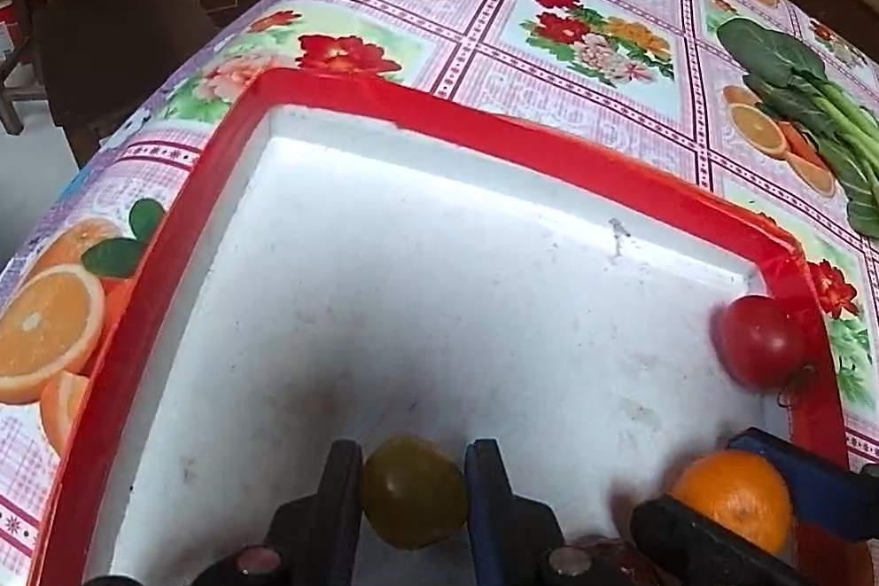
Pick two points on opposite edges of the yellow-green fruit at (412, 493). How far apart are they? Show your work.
True span ≈ 2.5 cm
Edges: (393, 436), (430, 545)
Span in pixels = √((430 - 393)² + (545 - 436)²) = 115 px
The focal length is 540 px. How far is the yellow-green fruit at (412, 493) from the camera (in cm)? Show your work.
Depth = focal length · true span / span in pixels = 540 · 2.5 / 115 = 11.7 cm
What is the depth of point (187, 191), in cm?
12.4
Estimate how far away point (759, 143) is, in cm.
23.9
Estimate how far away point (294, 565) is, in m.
0.078
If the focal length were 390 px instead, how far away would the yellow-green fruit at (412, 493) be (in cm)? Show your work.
Depth = focal length · true span / span in pixels = 390 · 2.5 / 115 = 8.5 cm
